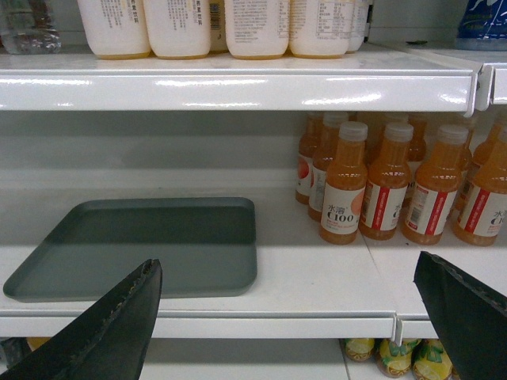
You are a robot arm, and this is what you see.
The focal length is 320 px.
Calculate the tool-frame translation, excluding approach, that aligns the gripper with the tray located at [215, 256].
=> 8.3 centimetres left and 25.6 centimetres down.
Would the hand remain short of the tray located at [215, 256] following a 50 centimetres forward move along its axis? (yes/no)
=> No.
